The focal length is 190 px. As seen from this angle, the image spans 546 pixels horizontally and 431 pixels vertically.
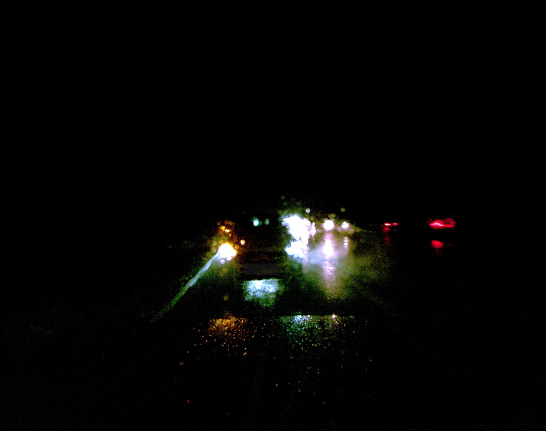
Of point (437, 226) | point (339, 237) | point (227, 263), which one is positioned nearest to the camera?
point (227, 263)

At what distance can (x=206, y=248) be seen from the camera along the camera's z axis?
8928mm

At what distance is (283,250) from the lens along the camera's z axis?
4061 mm

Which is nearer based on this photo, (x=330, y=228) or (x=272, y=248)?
(x=272, y=248)

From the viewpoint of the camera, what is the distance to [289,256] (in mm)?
3963

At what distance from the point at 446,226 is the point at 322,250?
663 inches

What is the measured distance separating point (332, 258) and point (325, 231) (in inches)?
422

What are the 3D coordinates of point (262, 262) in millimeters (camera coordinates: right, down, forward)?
(-226, 878, 3711)

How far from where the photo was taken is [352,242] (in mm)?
11581

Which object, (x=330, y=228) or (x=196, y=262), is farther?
(x=330, y=228)

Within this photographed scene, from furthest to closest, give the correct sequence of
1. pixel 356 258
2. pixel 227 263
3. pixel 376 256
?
pixel 356 258 > pixel 376 256 > pixel 227 263

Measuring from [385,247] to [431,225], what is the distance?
18527 millimetres

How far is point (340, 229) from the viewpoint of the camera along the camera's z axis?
1606 cm

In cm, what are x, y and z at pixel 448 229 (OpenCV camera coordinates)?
(1496, 105, 1645)

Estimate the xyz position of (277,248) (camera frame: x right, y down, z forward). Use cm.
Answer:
(8, 65, 405)

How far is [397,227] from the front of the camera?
1038 inches

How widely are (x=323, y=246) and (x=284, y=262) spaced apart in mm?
3166

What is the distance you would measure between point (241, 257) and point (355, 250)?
681 cm

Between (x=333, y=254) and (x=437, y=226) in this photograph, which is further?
(x=437, y=226)

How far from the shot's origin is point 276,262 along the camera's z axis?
379cm

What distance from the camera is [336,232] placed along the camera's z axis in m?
16.1

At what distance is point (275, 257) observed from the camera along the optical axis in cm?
378

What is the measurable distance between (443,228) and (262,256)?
65.3 ft
